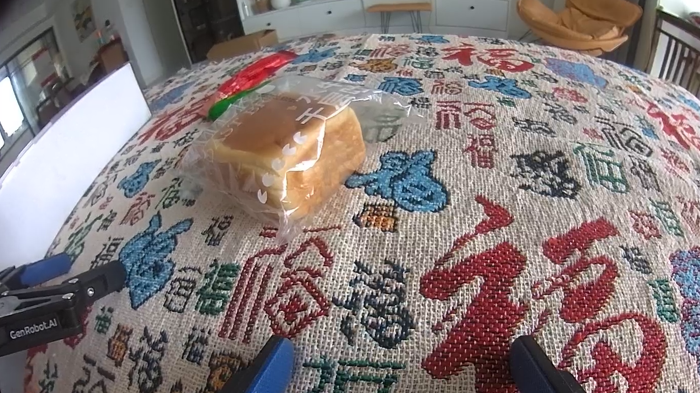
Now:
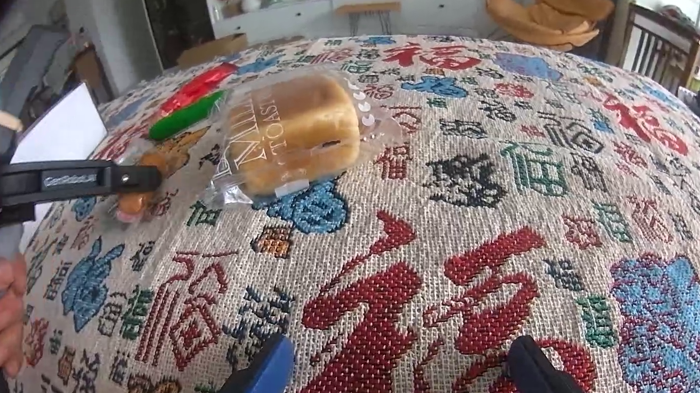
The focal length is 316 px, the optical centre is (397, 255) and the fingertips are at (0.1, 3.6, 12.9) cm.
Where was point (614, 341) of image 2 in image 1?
[677, 317]
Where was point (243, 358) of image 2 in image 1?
[359, 329]
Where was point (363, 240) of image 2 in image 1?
[468, 220]
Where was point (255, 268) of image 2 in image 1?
[361, 243]
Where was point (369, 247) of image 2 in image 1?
[475, 227]
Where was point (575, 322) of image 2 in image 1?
[648, 299]
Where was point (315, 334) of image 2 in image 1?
[435, 304]
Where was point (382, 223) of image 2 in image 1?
[482, 207]
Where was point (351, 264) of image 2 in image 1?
[460, 240]
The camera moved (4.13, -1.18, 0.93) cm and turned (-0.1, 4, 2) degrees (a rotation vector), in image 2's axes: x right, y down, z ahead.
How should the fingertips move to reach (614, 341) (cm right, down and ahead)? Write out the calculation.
In image 1: (677, 317)
Lens distortion: significant, but it mostly cancels in the depth
Corrected for the turn = (677, 317) rotated by (0.1, -4, -2) degrees = (642, 304)
Disparity in y = 304 − 341 = -37 px
Pixels from centre = 304 − 255 = 49 px
Depth = (focal length × move down − pixels from centre × move ahead) ÷ disparity = (316 × (-1.18) − 49 × 0.93) ÷ (-37) = (-372.88 − 45.57) ÷ (-37) = -418.45 ÷ (-37) = 11.3 cm
Right of the camera ≈ 9.7 cm
Down from the camera ≈ 3.9 cm
Offset = (right, down, depth) − fingertips = (9.7, 3.9, 11.3) − (0.1, 3.6, 12.9) = (9.6, 0.3, -1.6) cm
Would closing now pinch that exact spot? no
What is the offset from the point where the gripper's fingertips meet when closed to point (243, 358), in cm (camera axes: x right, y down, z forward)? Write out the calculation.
In image 1: (359, 329)
Lens distortion: too large to triangulate
Estimated depth ≈ 11.5 cm
Right of the camera ≈ -6.4 cm
Down from the camera ≈ 4.3 cm
Offset = (right, down, depth) − fingertips = (-6.4, 4.3, 11.5) − (0.1, 3.6, 12.9) = (-6.5, 0.7, -1.4) cm
Would closing now pinch that exact spot? no
